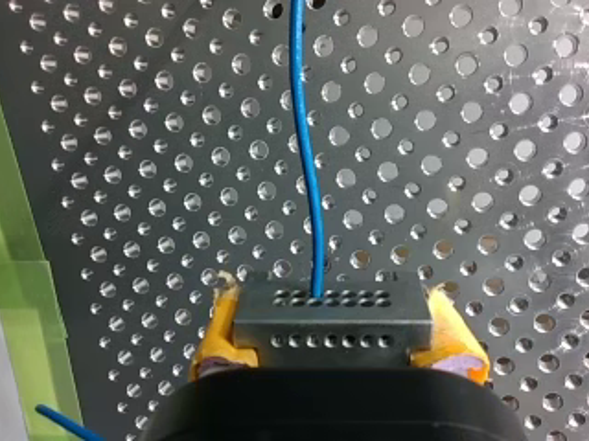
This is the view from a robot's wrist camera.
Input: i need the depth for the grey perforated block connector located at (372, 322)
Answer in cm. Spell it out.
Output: eleven centimetres
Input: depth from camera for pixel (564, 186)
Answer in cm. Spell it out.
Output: twenty-four centimetres
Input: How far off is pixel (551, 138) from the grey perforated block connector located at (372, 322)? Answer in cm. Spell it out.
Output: seventeen centimetres
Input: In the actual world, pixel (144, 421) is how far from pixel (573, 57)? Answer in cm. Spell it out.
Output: twenty-nine centimetres
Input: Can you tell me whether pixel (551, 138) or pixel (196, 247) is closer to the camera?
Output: pixel (551, 138)
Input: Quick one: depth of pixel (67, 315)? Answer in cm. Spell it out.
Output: thirty-two centimetres
